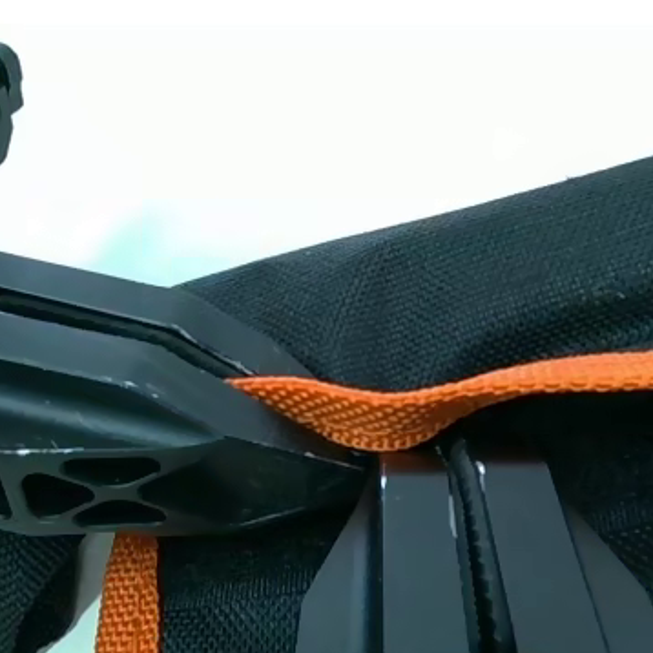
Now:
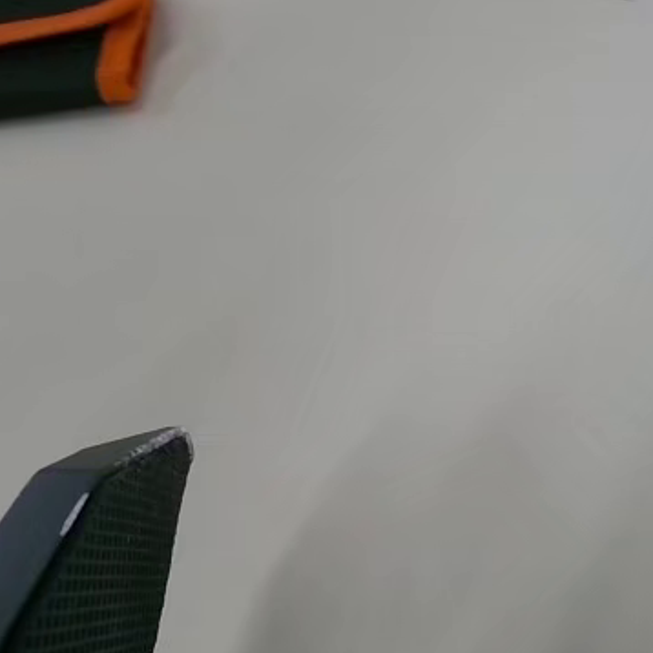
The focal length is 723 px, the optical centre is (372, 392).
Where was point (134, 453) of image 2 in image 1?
on the gripper
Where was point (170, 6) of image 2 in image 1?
out of view
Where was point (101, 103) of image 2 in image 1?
out of view
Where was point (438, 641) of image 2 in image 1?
out of view
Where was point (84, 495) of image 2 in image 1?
on the gripper
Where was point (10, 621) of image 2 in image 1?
on the gripper
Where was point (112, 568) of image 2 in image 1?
on the gripper
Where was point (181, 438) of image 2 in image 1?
on the gripper
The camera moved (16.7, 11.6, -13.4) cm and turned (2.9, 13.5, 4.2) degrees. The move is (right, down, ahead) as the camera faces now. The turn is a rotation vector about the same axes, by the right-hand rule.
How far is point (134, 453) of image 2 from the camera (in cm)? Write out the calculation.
Same point in image 1: it moves with the camera, so can't triangulate
Estimated depth ≈ 8.1 cm
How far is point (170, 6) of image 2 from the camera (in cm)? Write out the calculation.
Same point in image 1: out of view, so can't triangulate
Estimated depth ≈ 27.3 cm
